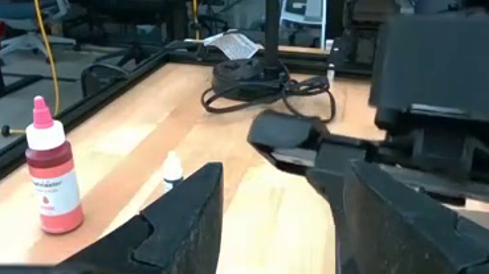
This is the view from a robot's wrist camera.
<question>How long is the small bottle at <49, 158> in actual size in inches? Leave out the unit.</question>
<answer>5</answer>
<question>Please report the distance between the lens and the small bottle at <49, 158>. Answer in inches. Leave out the unit.</question>
<answer>13</answer>
